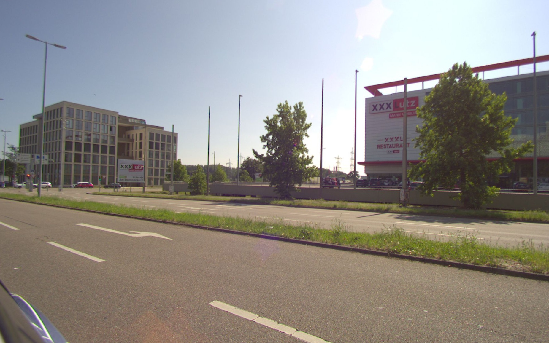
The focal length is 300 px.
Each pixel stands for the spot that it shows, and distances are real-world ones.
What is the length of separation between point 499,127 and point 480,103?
6.88 feet

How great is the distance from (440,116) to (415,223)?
13058 mm

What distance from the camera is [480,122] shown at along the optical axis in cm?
1882

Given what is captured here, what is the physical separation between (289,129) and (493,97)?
53.7ft

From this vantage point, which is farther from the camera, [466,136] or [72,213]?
[466,136]

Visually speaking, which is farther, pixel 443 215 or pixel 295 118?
pixel 295 118

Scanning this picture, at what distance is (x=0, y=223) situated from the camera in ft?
35.2

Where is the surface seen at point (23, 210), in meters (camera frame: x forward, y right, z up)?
(16.08, -13.69, -2.05)

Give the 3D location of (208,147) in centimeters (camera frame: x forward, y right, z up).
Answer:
(3804, -847, 303)

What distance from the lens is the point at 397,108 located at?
79.7 metres

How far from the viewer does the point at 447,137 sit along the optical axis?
21.8m

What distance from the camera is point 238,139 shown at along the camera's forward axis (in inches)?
1688

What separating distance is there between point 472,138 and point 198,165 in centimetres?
3162

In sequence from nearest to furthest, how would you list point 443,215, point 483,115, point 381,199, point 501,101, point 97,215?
point 97,215
point 443,215
point 483,115
point 501,101
point 381,199

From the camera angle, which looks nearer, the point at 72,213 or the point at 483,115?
the point at 72,213

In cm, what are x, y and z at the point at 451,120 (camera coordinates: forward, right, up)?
(2282, 1359, 381)

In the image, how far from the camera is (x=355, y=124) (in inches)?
1285

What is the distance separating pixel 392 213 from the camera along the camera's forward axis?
18551 mm

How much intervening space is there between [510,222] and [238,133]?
34.1 m

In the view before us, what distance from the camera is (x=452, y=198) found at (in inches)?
894

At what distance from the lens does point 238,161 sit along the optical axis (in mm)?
42798

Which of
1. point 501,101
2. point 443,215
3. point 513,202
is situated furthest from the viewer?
point 513,202

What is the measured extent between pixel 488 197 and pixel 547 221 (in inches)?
288
